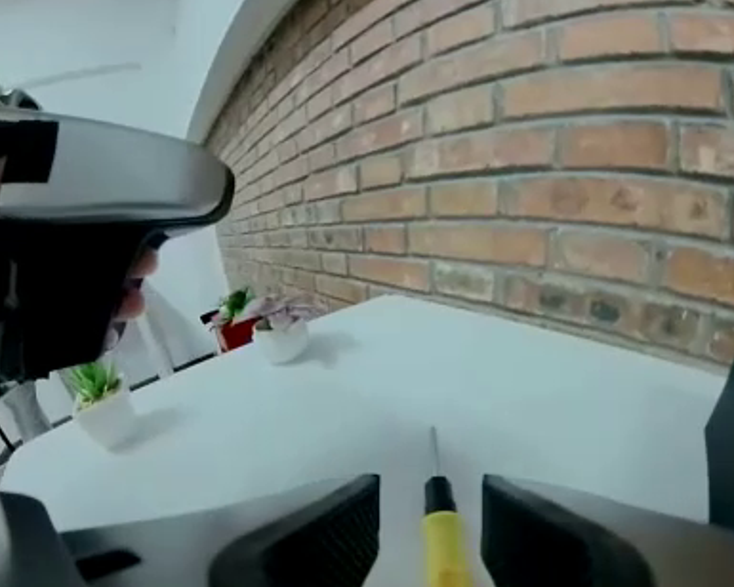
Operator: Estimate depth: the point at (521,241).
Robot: Relative to the camera, the point at (521,241) sits at a depth of 305 mm.
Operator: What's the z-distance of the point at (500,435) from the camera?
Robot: From the lens, the point at (500,435) is about 162 mm away.
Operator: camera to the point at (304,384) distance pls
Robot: Measured from the camera, the point at (304,384) is 264 mm away.
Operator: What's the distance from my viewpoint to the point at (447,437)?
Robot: From the look of it, the point at (447,437) is 171 mm from the camera.
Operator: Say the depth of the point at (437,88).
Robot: The range from the camera to the point at (437,88) is 348 mm.
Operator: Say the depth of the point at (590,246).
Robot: The point at (590,246) lies at roughly 241 mm from the camera.
